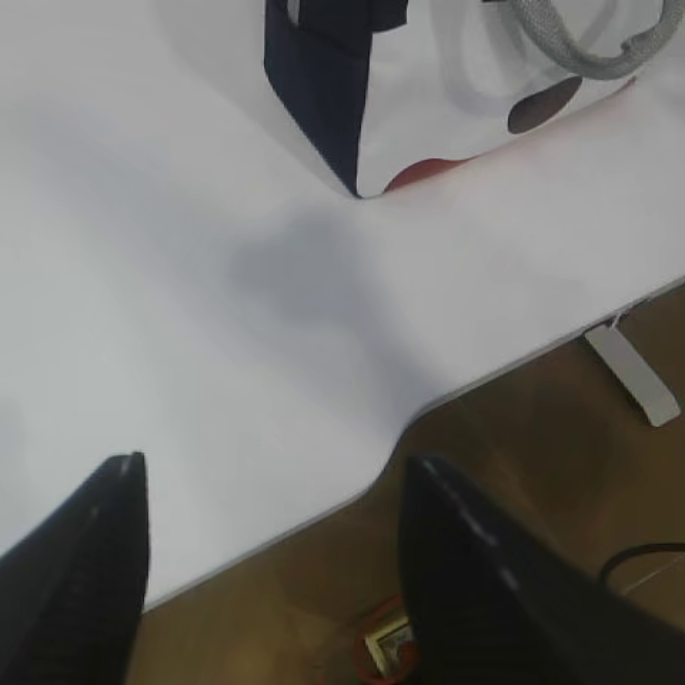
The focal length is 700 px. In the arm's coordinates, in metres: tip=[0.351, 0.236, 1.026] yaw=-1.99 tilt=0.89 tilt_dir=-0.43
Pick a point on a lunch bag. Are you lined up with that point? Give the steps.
Lunch bag: pixel (445, 102)
Spot straight below the gripper: (256, 648)
Offset right in the image ~ 0.106 m
Offset up in the image ~ 0.288 m
Image right, in the arm's axes = (cos(yaw), sin(yaw)) = (cos(-1.99), sin(-1.99)) = (-0.407, -0.913)
Image up, in the arm's axes = (-sin(yaw), cos(yaw)) = (0.913, -0.407)
Move = offset right * image right + offset up * image up = 0.106 * (-0.407, -0.913) + 0.288 * (0.913, -0.407) = (0.220, -0.214) m
Target = tip + move = (0.351, 0.236) + (0.220, -0.214) = (0.571, 0.022) m
Length of the move = sqrt(0.220**2 + (-0.214)**2) = 0.307 m
Lined up (within 0.02 m)? 0.307 >= 0.02, so no
